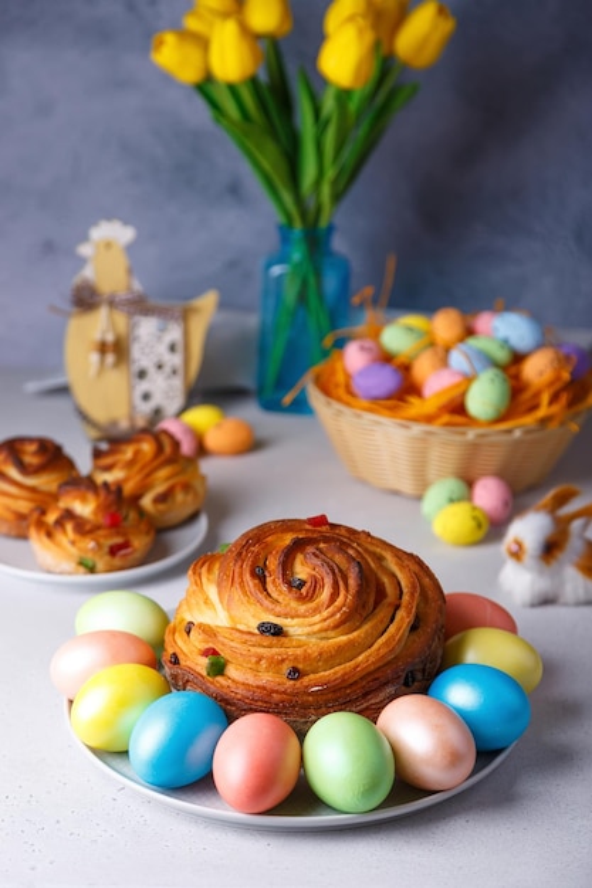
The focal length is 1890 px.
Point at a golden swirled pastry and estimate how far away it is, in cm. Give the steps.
Pixel: (305, 624)
Opposite edges: (166, 633), (442, 613)
Size in the image = sqrt((442 - 166)^2 + (633 - 613)^2) = 277 px
True size ≈ 15.2 cm
Depth = focal length * true size / size in the image = 1890 * 15.2 / 277 = 103.7 cm
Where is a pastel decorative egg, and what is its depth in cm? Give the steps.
Pixel: (484, 702)
Opposite edges: (443, 671), (523, 732)
Size in the image = sqrt((523 - 443)^2 + (732 - 671)^2) = 101 px
True size ≈ 5.5 cm
Depth = focal length * true size / size in the image = 1890 * 5.5 / 101 = 102.9 cm
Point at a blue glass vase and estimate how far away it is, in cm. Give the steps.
Pixel: (298, 314)
Opposite edges: (278, 410), (317, 229)
Size in the image = sqrt((317 - 278)^2 + (410 - 229)^2) = 185 px
True size ≈ 16.0 cm
Depth = focal length * true size / size in the image = 1890 * 16.0 / 185 = 163.5 cm
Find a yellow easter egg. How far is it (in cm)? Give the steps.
Pixel: (460, 524)
Opposite edges: (432, 525), (489, 522)
Size in the image = sqrt((489 - 432)^2 + (525 - 522)^2) = 57 px
True size ≈ 4.1 cm
Depth = focal length * true size / size in the image = 1890 * 4.1 / 57 = 135.9 cm
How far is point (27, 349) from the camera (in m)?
1.836
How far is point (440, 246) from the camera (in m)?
1.789
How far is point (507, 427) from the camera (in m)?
1.391
